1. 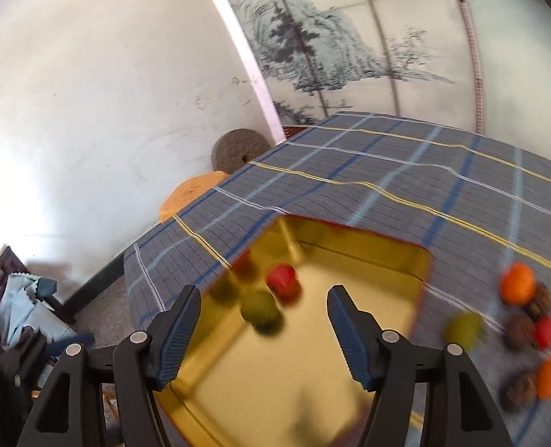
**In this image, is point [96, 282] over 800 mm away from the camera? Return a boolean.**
true

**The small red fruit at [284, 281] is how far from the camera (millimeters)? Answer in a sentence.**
The small red fruit at [284, 281] lies at roughly 241 mm from the camera.

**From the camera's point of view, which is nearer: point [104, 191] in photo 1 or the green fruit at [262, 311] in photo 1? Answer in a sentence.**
Between the green fruit at [262, 311] in photo 1 and point [104, 191] in photo 1, the nearer to the camera turns out to be the green fruit at [262, 311] in photo 1.

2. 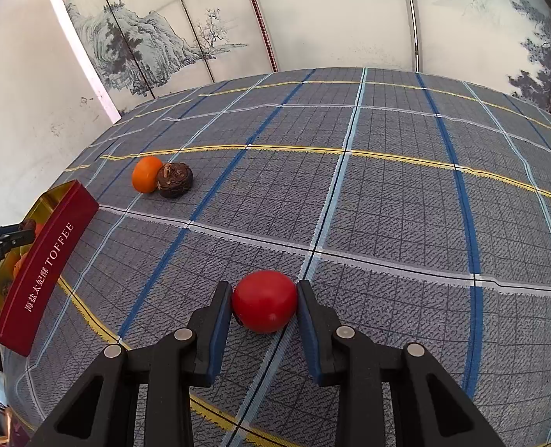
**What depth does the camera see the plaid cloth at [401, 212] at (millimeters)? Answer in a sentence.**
The distance between the lens and the plaid cloth at [401, 212] is 147 mm.

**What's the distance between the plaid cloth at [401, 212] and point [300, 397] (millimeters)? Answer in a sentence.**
Between the plaid cloth at [401, 212] and point [300, 397], the distance is 128 mm.

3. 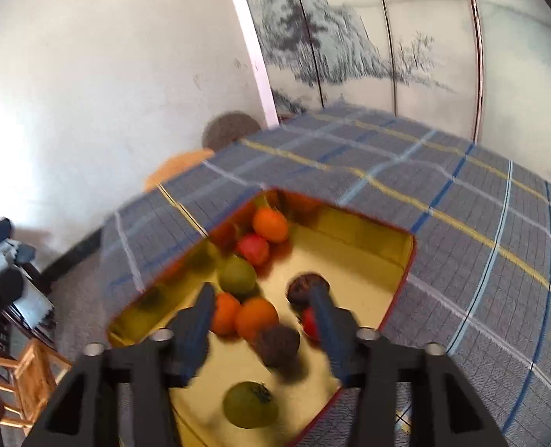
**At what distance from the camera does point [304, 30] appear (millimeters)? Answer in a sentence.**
Looking through the camera, point [304, 30] is about 1025 mm away.

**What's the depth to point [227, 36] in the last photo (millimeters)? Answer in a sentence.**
Point [227, 36] in the last photo appears at a camera distance of 1281 mm.

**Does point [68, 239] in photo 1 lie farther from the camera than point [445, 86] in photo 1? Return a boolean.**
true

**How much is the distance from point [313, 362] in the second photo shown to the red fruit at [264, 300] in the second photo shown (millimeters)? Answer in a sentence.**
The distance from point [313, 362] in the second photo shown to the red fruit at [264, 300] in the second photo shown is 38 mm.

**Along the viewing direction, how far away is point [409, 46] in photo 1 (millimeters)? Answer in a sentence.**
The camera is separated from point [409, 46] in photo 1 by 641 mm.

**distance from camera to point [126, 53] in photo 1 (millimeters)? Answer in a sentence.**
The z-distance from the camera to point [126, 53] in photo 1 is 989 mm.

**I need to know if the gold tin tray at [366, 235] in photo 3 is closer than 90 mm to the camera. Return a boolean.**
false

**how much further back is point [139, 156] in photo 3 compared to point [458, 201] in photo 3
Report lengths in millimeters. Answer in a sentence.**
The difference in camera distance, point [139, 156] in photo 3 minus point [458, 201] in photo 3, is 1096 mm.

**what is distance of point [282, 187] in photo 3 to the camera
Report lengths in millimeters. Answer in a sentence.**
The estimated depth of point [282, 187] in photo 3 from the camera is 350 mm.

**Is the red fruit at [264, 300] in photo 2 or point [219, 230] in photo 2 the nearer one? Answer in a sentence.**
Of the two, the red fruit at [264, 300] in photo 2 and point [219, 230] in photo 2, the one nearest the camera is the red fruit at [264, 300] in photo 2.

